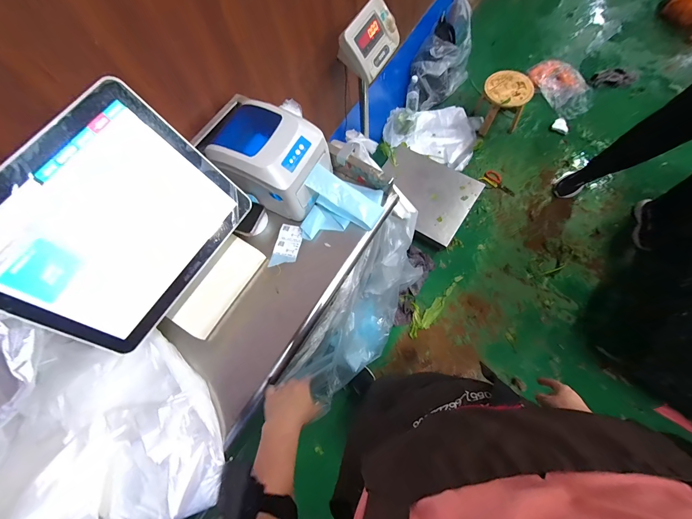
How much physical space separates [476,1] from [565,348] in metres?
2.400

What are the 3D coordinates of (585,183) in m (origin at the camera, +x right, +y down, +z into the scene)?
(1.182, -0.373, 1.452)

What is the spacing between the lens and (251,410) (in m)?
0.561

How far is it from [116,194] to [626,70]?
2400 mm

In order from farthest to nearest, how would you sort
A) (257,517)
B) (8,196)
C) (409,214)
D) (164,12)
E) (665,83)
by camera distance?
(665,83)
(409,214)
(164,12)
(8,196)
(257,517)

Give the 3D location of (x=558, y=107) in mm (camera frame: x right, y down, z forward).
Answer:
(1169, -840, 1623)

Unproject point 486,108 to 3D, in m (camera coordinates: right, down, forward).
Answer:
(0.761, -0.818, 1.600)

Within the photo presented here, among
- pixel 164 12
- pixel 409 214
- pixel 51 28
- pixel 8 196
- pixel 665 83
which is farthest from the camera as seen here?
pixel 665 83

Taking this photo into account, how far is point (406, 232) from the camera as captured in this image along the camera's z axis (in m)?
0.798

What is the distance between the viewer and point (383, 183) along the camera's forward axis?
68.7 centimetres

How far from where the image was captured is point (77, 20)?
48.5 centimetres

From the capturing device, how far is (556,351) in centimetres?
124.7

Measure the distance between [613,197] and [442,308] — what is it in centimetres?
103.7

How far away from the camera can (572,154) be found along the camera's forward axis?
60.81 inches

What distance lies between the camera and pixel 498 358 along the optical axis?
4.219ft

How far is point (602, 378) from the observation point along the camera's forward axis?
1192 millimetres

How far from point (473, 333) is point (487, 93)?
1.179 m

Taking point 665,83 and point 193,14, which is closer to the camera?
point 193,14

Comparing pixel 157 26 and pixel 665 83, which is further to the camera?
pixel 665 83

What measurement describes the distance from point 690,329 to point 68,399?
1.709 m

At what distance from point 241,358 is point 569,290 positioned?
1.423 metres

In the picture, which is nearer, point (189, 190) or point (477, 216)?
point (189, 190)

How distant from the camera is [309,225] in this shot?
2.290ft
